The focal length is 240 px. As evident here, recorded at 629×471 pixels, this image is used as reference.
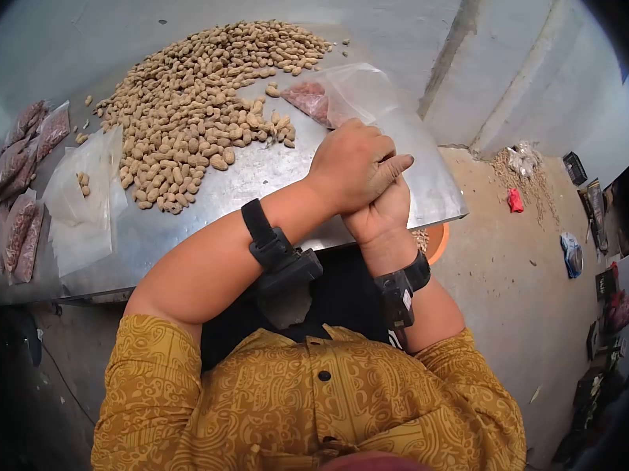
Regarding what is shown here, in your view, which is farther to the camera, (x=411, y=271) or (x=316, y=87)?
(x=316, y=87)

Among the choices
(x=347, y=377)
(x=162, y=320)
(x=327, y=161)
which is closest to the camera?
(x=162, y=320)

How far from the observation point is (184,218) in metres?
0.335

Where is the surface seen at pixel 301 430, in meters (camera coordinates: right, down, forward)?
(-0.007, 0.157, 0.147)

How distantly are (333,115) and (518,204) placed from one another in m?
2.141

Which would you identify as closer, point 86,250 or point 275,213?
point 275,213

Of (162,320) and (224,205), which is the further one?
(224,205)

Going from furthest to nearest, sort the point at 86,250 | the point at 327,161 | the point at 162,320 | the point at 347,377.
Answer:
the point at 86,250 > the point at 327,161 > the point at 347,377 > the point at 162,320

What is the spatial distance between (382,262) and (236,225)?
15.9 cm

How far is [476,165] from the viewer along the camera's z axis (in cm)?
162.8

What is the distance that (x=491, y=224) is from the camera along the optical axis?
144.7cm

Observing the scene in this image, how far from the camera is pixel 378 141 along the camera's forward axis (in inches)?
9.03

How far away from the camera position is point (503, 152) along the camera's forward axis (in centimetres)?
174.7

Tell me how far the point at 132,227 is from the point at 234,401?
33.0 centimetres

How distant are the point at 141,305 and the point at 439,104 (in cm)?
157.8

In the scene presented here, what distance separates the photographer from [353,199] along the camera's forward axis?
237 mm

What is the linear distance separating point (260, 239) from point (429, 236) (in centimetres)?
114.8

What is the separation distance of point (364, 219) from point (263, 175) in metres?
0.192

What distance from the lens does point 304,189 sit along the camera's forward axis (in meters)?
0.236

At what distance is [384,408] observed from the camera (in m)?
0.162

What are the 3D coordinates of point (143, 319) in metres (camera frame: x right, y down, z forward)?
(-0.150, 0.076, 0.164)

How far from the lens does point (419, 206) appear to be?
1.255 ft

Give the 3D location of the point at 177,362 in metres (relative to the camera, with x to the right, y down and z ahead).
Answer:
(-0.114, 0.108, 0.158)
